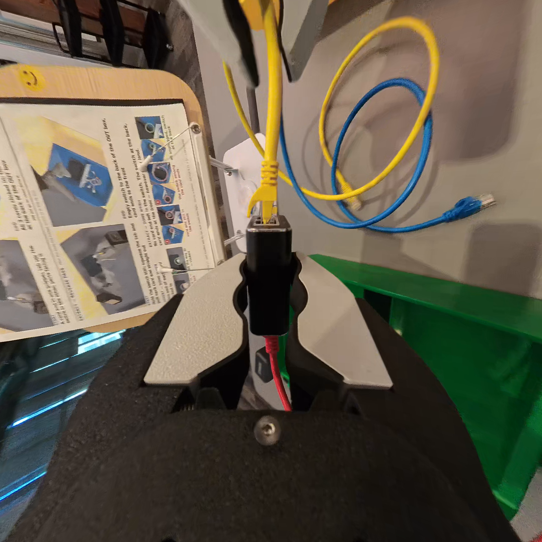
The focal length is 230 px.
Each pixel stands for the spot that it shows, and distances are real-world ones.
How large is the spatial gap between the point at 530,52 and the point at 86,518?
0.336m

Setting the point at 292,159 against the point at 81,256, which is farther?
the point at 292,159

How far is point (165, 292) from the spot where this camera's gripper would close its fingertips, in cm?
27.1

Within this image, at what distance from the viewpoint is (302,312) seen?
0.085 metres

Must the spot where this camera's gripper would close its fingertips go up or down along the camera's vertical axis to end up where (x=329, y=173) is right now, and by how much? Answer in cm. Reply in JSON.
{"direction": "up", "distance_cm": 13.2}

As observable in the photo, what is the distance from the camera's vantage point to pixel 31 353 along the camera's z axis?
191.96 inches

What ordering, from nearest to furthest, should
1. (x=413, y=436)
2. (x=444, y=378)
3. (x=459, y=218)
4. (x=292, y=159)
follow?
(x=413, y=436) < (x=459, y=218) < (x=444, y=378) < (x=292, y=159)

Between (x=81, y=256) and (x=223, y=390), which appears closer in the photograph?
(x=223, y=390)

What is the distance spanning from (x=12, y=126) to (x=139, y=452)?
40.2 cm

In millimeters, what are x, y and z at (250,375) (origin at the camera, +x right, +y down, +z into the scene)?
(-224, 1162, 2526)

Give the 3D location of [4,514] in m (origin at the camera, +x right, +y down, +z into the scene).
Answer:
(-2.530, 2.318, 2.162)

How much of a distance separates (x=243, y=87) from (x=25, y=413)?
243.52 inches

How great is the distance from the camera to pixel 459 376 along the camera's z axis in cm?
26.6

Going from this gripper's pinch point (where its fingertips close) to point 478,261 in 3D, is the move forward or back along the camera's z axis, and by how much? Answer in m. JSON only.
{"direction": "forward", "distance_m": 0.084}

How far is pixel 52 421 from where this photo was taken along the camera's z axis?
3.740 m

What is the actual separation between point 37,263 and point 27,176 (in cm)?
10.7

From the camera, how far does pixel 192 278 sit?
1.186ft

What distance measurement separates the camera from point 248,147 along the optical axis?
1.450ft

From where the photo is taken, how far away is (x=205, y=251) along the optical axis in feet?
1.166

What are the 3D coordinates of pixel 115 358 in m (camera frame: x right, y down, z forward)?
(-0.046, 0.026, 0.068)

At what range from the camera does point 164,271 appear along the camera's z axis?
34.7 cm

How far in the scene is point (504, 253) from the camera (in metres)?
0.212

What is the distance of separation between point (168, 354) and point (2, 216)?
0.377 meters

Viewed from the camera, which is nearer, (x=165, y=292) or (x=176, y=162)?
(x=176, y=162)

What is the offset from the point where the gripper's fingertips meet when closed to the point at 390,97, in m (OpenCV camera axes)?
(0.132, -0.181, 0.104)

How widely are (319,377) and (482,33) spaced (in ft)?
0.995

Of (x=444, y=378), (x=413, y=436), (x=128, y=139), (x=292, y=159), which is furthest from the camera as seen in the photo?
(x=292, y=159)
